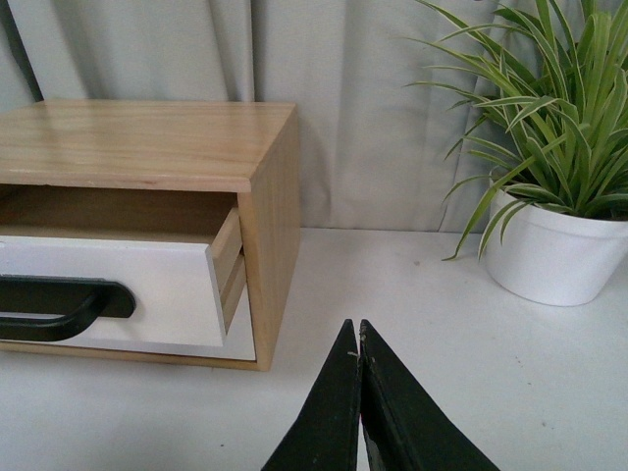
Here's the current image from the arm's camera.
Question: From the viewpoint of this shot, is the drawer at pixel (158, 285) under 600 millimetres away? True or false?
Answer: True.

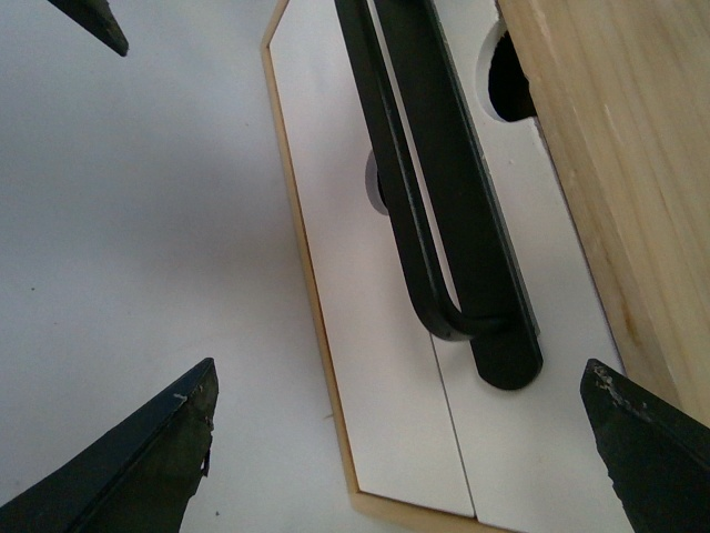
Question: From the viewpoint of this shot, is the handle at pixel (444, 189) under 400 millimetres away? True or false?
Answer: True.

